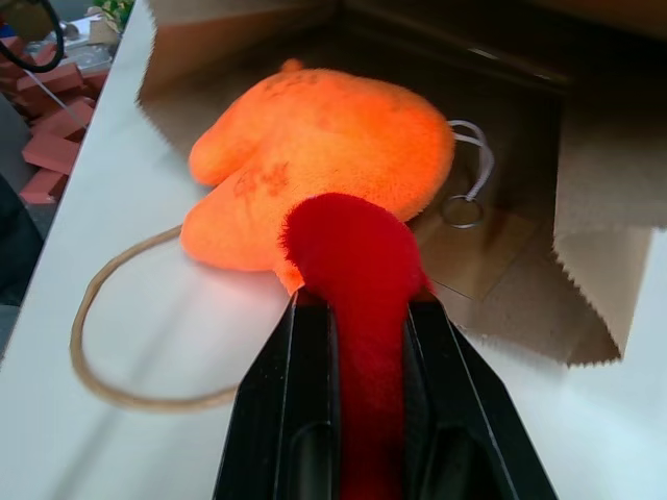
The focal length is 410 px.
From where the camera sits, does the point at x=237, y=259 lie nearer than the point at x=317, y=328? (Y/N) N
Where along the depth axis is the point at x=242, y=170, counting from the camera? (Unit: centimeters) The depth is 15.9 centimeters.
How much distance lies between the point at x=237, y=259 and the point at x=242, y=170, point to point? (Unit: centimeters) That's roughly 3.5 centimeters.
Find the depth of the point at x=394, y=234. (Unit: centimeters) Around 8.7 centimeters.
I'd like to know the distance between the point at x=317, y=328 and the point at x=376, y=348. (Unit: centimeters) 1.2 centimeters
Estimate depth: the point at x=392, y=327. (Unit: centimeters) Roughly 7.4 centimeters.
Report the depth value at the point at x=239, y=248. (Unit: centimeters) 15.2 centimeters from the camera.
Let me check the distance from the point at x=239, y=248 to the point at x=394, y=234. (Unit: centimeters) Close to 8.0 centimeters.
